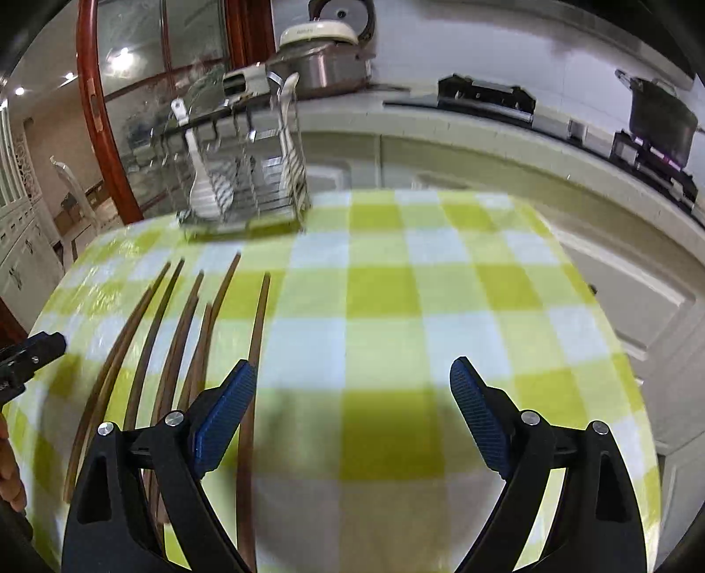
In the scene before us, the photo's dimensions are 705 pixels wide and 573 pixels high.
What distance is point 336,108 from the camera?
16.19 inches

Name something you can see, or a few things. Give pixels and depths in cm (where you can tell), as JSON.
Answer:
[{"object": "dark pot", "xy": [661, 117]}, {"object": "chopsticks", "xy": [176, 335], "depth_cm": 19.1}, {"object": "rack", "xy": [247, 176], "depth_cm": 23.1}]

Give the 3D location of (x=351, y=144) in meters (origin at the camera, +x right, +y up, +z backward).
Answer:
(-0.005, 0.259, -0.432)

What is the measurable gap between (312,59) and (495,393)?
794mm

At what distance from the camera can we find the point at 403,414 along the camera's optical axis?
14.5 centimetres

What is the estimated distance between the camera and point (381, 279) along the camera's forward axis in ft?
0.739

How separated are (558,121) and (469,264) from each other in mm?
705

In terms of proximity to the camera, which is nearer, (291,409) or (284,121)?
(291,409)

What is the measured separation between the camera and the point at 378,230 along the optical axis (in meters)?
0.276

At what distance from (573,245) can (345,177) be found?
1.397ft

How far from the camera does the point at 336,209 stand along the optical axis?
12.29 inches

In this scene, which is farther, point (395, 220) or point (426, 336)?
point (395, 220)

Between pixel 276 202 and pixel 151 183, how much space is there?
2.325m

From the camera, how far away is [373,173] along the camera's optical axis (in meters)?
0.455

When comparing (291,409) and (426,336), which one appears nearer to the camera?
(291,409)

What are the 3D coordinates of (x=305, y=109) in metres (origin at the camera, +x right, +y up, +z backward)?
(-0.097, 0.354, -0.440)

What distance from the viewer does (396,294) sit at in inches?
8.36

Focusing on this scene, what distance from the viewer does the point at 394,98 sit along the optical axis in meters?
0.519
